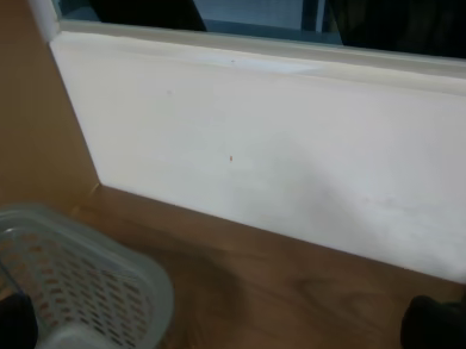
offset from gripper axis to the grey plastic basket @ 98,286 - left 15.4 cm, down 27.3 cm
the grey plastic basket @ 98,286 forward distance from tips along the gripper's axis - 31.8 cm
